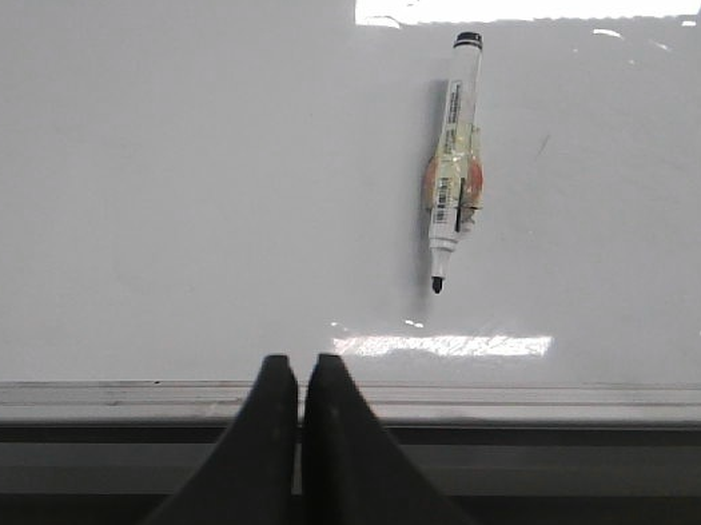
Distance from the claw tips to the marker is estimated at 23.7cm.
